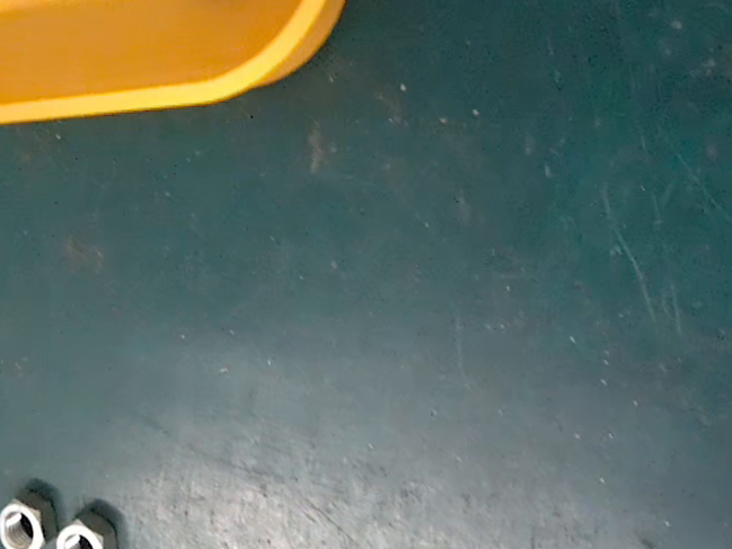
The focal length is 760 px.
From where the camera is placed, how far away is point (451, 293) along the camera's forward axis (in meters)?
0.287

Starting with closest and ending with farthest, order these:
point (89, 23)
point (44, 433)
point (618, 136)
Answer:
point (618, 136) < point (89, 23) < point (44, 433)

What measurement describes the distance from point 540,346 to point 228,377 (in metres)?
0.113

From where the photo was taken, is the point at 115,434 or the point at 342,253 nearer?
the point at 342,253

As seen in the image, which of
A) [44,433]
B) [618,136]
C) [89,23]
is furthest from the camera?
[44,433]

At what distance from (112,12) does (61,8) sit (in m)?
0.025

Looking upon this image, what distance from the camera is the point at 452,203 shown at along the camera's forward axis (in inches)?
11.20

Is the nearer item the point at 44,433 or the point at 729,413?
the point at 729,413

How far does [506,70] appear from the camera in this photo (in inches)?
10.94

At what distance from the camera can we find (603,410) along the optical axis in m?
0.282

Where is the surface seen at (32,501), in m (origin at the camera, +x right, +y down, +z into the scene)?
(-0.149, 0.096, 0.319)

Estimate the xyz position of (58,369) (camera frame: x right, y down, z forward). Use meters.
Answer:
(-0.136, 0.040, 0.316)

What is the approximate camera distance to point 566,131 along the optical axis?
0.277 m

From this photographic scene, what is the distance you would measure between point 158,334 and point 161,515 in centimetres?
7.2

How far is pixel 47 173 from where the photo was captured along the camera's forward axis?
0.310 m

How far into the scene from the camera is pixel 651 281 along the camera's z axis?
0.909 feet

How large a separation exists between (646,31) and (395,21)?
3.05 inches

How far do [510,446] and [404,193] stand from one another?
0.293ft

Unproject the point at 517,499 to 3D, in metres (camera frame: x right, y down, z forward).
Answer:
(0.047, 0.072, 0.289)

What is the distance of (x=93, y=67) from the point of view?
0.980 ft

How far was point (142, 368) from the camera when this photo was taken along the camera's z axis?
309mm

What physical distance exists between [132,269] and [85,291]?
0.025 m
